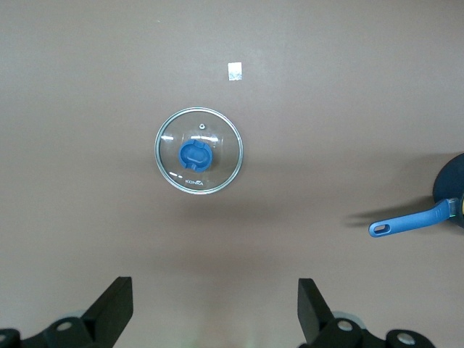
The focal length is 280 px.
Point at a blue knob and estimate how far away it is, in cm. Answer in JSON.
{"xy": [196, 155], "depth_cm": 51.4}
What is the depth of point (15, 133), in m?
0.544
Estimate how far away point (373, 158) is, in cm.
55.8
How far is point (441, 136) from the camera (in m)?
0.548
